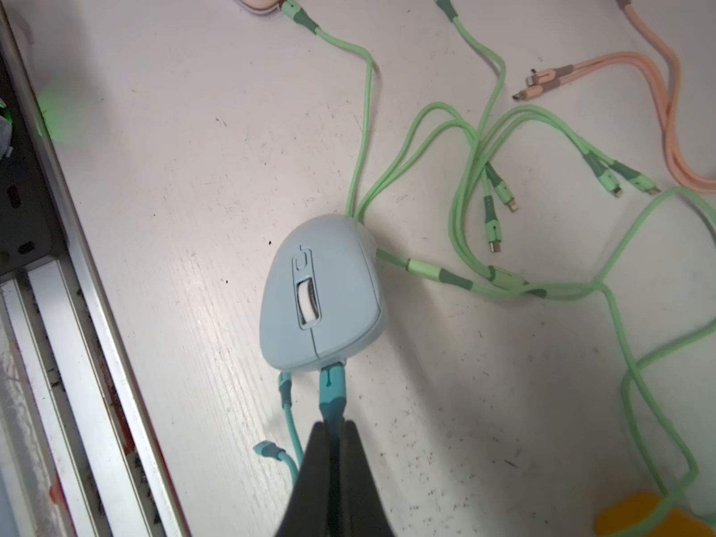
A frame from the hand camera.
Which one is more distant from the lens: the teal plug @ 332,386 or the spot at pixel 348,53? I'd go with the spot at pixel 348,53.
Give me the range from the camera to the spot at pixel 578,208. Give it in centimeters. 24.2 centimeters from the camera.
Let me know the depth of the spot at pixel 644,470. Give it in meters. Depth: 0.224 meters.
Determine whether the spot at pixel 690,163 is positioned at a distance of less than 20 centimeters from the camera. no
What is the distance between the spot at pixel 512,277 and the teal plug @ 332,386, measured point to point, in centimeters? The distance is about 16.5 centimeters.
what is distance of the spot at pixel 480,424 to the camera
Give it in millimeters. Estimated at 214 millimeters.
